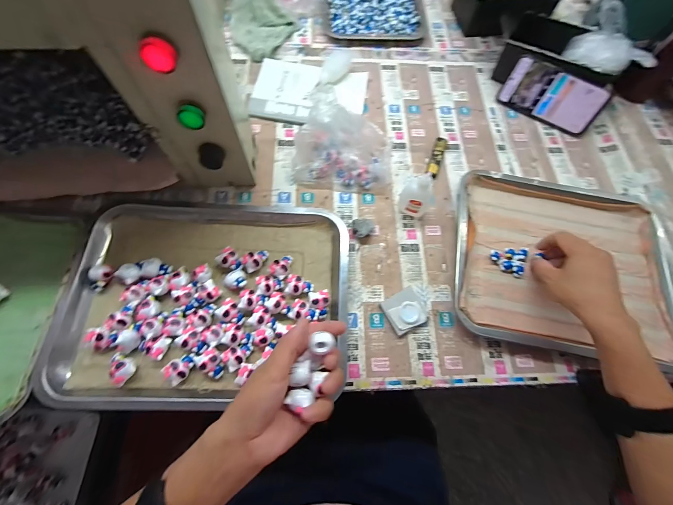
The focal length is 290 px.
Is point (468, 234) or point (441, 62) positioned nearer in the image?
point (468, 234)

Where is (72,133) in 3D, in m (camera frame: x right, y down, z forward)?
(-0.402, -0.181, 0.452)

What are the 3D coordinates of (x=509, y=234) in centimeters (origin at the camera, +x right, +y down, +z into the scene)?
(26.7, -2.7, 44.6)

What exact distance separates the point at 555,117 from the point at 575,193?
149mm

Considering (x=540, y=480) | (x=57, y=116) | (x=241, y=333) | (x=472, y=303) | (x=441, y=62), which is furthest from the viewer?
(x=540, y=480)

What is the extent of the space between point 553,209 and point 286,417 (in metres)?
0.495

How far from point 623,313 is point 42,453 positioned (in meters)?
0.958

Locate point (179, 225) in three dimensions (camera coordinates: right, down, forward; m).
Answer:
(-0.227, -0.038, 0.424)

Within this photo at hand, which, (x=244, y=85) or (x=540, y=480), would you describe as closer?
(x=244, y=85)

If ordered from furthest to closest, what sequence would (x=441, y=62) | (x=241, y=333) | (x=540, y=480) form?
(x=540, y=480) > (x=441, y=62) > (x=241, y=333)

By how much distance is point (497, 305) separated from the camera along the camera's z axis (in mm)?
401

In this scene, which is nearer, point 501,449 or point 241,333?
point 241,333

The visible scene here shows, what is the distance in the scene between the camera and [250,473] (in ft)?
0.829

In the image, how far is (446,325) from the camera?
1.287 ft

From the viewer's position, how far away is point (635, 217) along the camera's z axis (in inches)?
17.55

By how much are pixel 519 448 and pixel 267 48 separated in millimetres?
1284

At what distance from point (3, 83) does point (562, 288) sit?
2.715 feet

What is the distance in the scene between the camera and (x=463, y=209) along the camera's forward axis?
1.438ft

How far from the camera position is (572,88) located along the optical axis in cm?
48.6

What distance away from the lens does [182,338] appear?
1.148 ft

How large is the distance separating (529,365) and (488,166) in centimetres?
31.6

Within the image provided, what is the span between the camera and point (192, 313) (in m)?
0.363

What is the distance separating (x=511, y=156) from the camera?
19.64 inches
